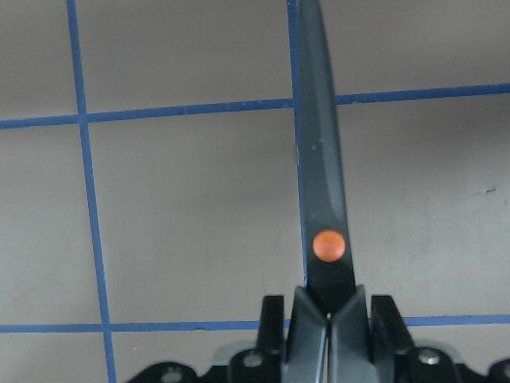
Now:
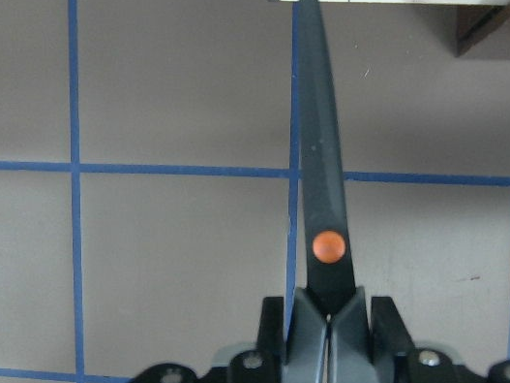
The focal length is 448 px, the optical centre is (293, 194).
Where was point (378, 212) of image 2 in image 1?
[387, 133]
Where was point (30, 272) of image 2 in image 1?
[49, 228]
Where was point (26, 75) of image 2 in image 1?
[27, 32]
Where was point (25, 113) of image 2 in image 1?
[30, 71]
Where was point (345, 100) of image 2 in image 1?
[344, 22]
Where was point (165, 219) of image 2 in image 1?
[176, 161]
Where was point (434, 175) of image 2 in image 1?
[439, 90]
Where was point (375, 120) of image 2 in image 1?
[375, 40]
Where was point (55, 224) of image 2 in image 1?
[69, 177]
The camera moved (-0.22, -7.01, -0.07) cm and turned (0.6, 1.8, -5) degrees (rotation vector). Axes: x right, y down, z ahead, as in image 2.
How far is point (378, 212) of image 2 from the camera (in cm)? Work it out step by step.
Same point in image 1: (387, 133)
Lens distortion: small
With the camera's turn undone = (387, 133) rotated by (-0.6, -1.8, 5) degrees = (377, 146)
Shift in y = 146 - 212 = -66 px
Pixels from centre = 146 - 194 = -48 px
Depth = (focal length * move down - pixels from centre * move ahead) / shift = (448 * (-7.01) - (-48) * (-0.07)) / (-66) = (-3140.48 - 3.36) / (-66) = -3143.84 / (-66) = 47.6 cm
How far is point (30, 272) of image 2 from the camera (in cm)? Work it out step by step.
Same point in image 1: (49, 228)
Lens distortion: small
With the camera's turn undone = (49, 228) rotated by (-0.6, -1.8, 5) degrees = (28, 211)
Shift in y = 211 - 272 = -61 px
Pixels from centre = 211 - 194 = 17 px
Depth = (focal length * move down - pixels from centre * move ahead) / shift = (448 * (-7.01) - 17 * (-0.07)) / (-61) = (-3140.48 - (-1.19)) / (-61) = -3139.29 / (-61) = 51.5 cm
